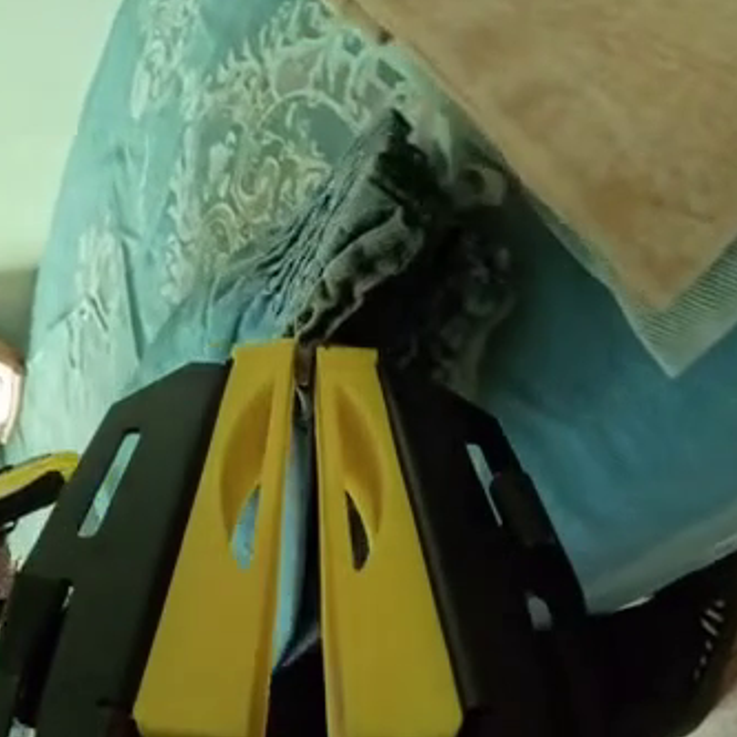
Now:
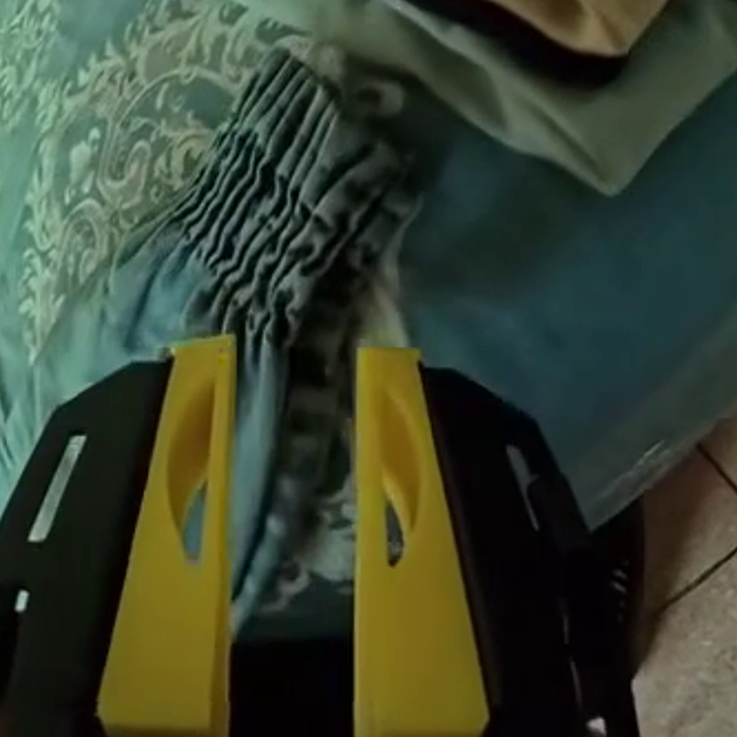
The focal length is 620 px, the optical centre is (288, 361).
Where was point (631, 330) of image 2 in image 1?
[696, 467]
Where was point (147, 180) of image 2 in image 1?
[274, 200]
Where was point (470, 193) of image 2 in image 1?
[550, 314]
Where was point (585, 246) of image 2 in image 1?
[654, 389]
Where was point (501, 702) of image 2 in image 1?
on the gripper
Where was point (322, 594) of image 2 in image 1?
hidden
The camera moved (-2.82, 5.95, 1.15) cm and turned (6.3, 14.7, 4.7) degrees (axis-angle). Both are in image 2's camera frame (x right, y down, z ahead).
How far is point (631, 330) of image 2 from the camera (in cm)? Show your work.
Same point in image 1: (696, 467)
Lens distortion: too large to triangulate
Estimated depth ≈ 19.9 cm
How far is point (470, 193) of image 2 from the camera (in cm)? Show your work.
Same point in image 1: (550, 314)
Lens distortion: too large to triangulate
Estimated depth ≈ 20.4 cm
